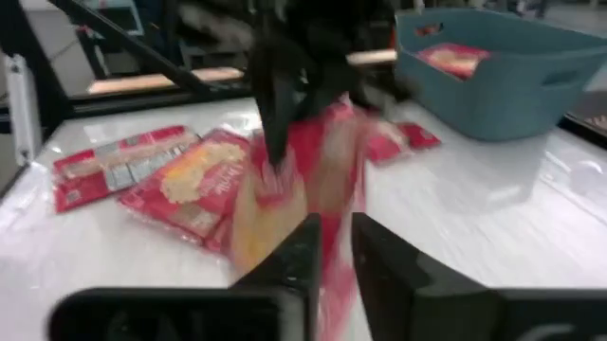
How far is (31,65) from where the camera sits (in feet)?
1.379

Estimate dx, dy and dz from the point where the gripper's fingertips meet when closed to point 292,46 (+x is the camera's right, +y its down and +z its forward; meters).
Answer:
(-0.018, -0.095, 0.079)

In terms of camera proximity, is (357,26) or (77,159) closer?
(357,26)

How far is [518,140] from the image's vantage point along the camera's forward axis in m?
0.413

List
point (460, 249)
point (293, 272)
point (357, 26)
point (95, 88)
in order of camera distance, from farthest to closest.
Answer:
point (95, 88) > point (460, 249) > point (357, 26) > point (293, 272)

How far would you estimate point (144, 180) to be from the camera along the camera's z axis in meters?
0.323

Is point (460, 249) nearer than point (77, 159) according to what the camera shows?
Yes

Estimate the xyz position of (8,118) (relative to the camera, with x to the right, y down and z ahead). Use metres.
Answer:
(-0.443, -0.080, 0.456)

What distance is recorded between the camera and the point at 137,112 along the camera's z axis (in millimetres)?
498

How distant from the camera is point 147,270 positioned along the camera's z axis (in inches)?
10.13

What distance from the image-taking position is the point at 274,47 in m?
0.184

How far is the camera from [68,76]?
255.2cm

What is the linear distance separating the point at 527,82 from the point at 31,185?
0.581 metres

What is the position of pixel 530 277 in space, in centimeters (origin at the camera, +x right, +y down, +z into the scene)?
(18.5, 8.6, 24.8)

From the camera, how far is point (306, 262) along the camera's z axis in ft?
0.224

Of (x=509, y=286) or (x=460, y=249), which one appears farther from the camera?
(x=460, y=249)

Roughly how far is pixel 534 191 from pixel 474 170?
62mm

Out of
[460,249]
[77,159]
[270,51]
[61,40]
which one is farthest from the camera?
[61,40]

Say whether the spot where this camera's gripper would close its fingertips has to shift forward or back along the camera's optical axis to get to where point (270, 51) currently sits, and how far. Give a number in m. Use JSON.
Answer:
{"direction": "forward", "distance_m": 0.076}

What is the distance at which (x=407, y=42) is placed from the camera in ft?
1.765

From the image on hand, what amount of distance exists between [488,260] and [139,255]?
0.996ft

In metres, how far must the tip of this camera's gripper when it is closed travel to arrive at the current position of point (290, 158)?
0.088

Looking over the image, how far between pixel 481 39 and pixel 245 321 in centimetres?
65.7

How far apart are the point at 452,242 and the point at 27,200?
0.437 m

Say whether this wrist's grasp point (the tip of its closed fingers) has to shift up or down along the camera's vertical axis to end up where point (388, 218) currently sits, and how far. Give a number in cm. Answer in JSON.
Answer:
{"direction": "down", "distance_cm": 2.7}

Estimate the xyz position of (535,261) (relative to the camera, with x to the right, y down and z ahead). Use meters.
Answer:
(0.197, 0.077, 0.260)

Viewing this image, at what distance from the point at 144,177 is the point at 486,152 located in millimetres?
410
